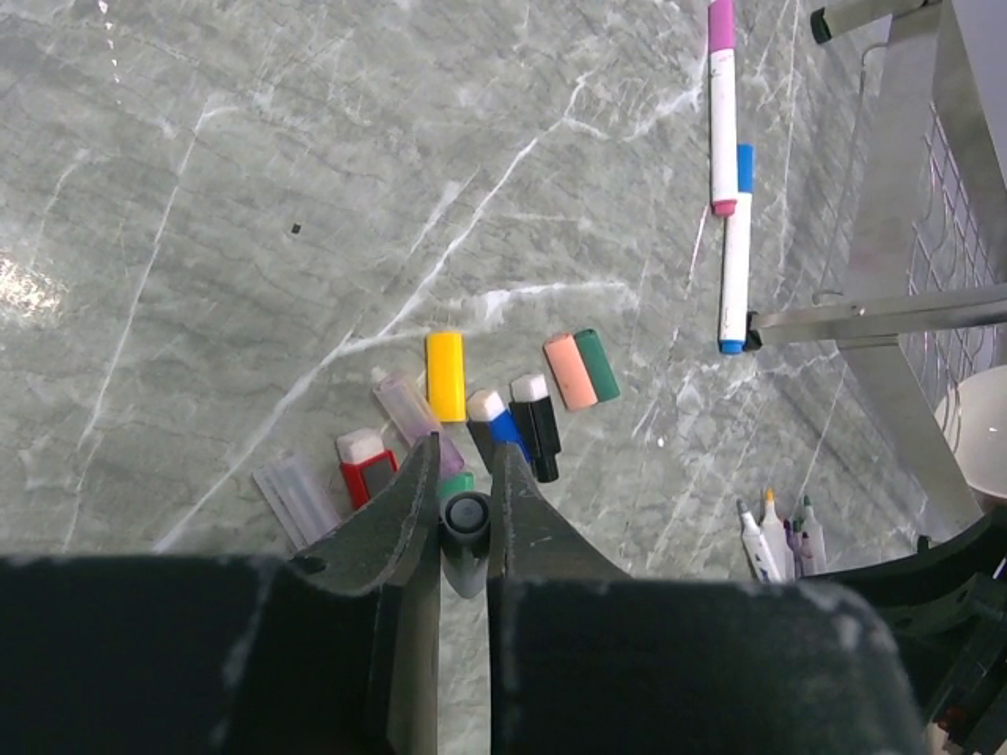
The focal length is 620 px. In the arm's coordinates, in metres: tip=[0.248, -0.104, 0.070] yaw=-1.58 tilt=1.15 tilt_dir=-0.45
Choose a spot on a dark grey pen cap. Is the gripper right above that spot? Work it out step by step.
Dark grey pen cap: at (464, 524)
Spot straight below the gripper: (366, 449)
Gap right in the picture ~ -0.024 m (measured in the arm's xy plane; from this camera angle, the point appears right of the landing spot)
Gap up in the picture ~ -0.012 m
Picture right, in the arm's axes = (cos(yaw), sin(yaw)) = (cos(-1.58), sin(-1.58)) = (-0.009, -1.000)
Picture up, in the arm's axes = (-sin(yaw), cos(yaw)) = (1.000, -0.009)
Move = gap right * picture right + gap up * picture up = -0.024 * (-0.009, -1.000) + (-0.012) * (1.000, -0.009) = (-0.012, 0.024) m
Target = tip + move = (0.248, -0.104) + (-0.012, 0.024) = (0.236, -0.080) m
Distance to move = sqrt((-0.012)**2 + 0.024**2) = 0.027 m
Lined up (within 0.02 m)? 0.027 >= 0.02, so no
